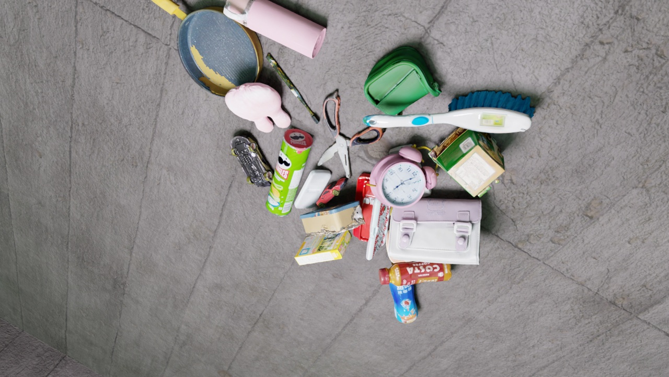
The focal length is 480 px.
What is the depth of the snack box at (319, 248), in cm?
127.7
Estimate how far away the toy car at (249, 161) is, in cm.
121.0
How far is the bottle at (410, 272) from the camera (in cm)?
119.5
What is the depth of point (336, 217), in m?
1.138
